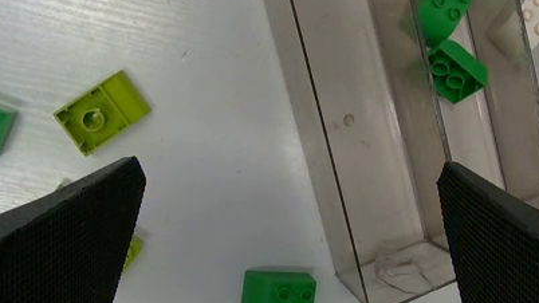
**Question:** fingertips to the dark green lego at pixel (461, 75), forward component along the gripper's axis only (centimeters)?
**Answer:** ~17.7 cm

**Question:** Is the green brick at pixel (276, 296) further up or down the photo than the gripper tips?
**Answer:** Down

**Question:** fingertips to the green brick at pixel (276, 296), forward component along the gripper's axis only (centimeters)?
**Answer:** ~4.2 cm

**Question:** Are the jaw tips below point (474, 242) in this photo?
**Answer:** No

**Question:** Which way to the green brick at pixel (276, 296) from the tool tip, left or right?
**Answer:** Left

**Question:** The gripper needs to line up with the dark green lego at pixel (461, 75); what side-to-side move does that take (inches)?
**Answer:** Right 4.5 in

